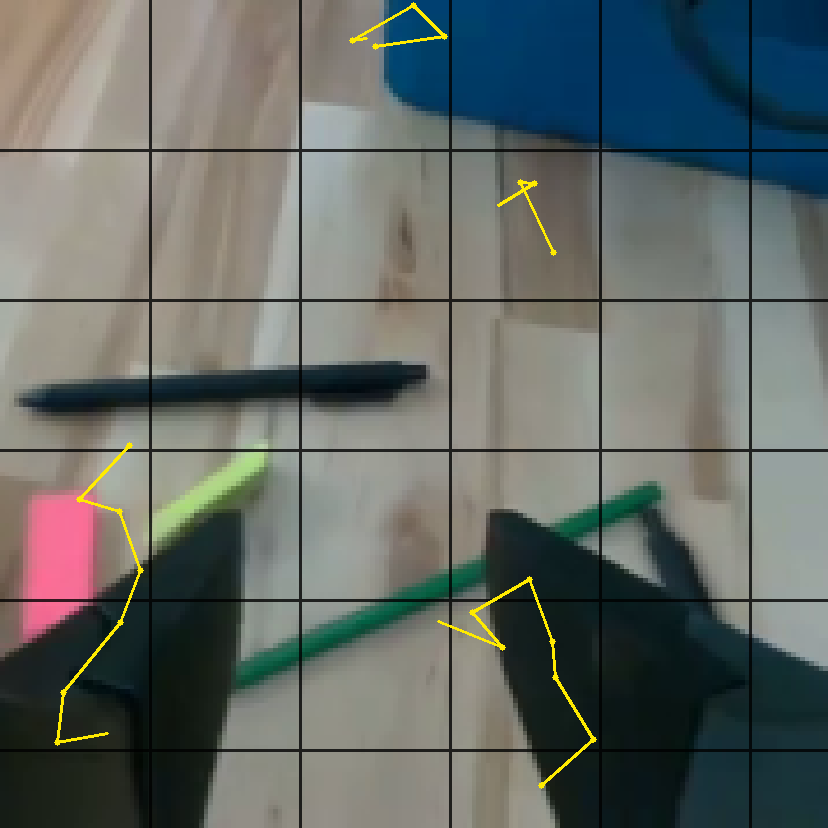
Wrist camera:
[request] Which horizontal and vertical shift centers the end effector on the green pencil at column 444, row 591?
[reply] 33mm to the right, then 81mm down
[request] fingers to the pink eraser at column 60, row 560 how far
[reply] 158mm
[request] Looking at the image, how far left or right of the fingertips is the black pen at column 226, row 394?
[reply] 41mm to the left
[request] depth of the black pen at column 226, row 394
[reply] 267mm
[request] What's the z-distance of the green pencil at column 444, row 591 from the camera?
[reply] 244mm
